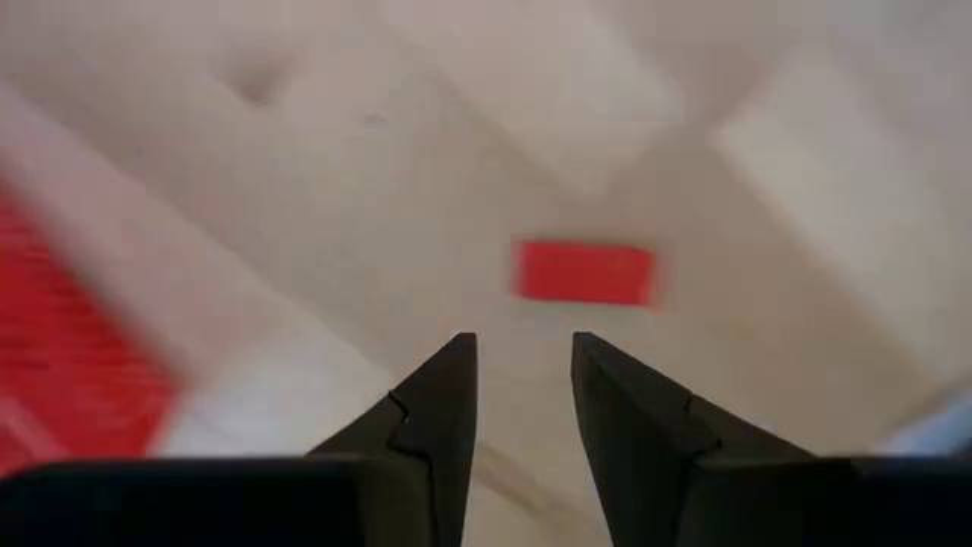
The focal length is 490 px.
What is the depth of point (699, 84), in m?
0.156
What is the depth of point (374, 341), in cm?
18.4
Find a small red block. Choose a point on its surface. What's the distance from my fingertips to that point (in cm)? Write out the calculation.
Where the fingertips would meet: at (532, 355), depth: about 10.9 cm
Small red block: at (585, 271), depth: about 17.6 cm
Ahead = object depth - fingertip depth = 17.6 - 10.9 = 6.7 cm
Right of the fingertips: about 2.6 cm
Down from the fingertips: about -1.8 cm
Distance = sqrt(ahead^2 + right^2 + down^2) = sqrt(6.7^2 + 2.6^2 + (-1.8)^2) = 7.4 cm
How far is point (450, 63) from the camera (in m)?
0.153
